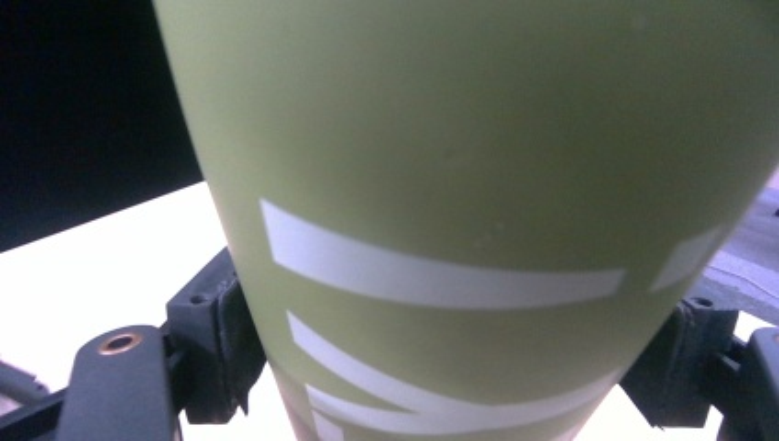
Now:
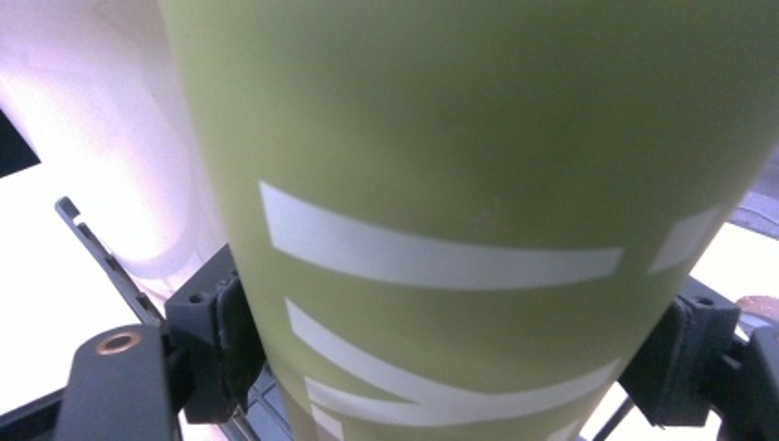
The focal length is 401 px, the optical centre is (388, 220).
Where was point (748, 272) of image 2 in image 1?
hidden
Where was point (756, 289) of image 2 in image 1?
hidden
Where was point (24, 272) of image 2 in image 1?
[157, 280]
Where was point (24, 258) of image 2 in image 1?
[155, 270]
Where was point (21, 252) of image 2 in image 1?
[152, 265]
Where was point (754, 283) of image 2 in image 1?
hidden
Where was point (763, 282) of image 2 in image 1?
hidden
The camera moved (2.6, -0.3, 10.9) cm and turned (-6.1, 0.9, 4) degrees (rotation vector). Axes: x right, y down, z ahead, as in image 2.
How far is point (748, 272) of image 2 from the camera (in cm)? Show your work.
Same point in image 1: hidden, so can't triangulate
Estimated depth ~ 25.9 cm
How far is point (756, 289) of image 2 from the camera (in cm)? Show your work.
Same point in image 1: hidden, so can't triangulate
Estimated depth ~ 25.0 cm
